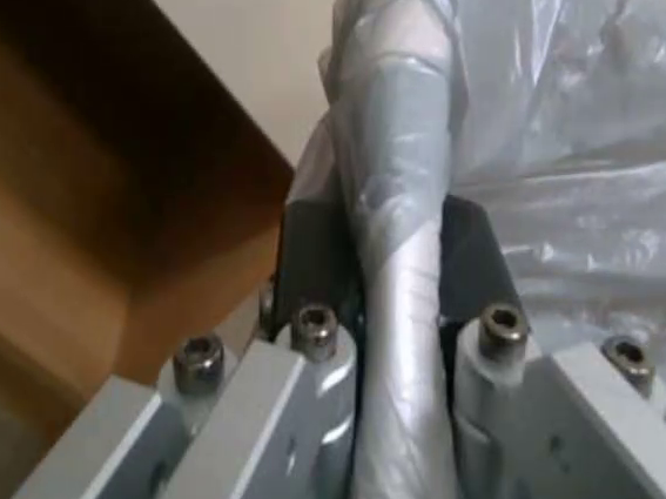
the spot at (417, 459) ↔ the spot at (126, 248) distance (cm) = 46
the spot at (126, 248) or the spot at (296, 471) in front = spot at (296, 471)
the spot at (417, 459) depth (from camera) (cm) = 10
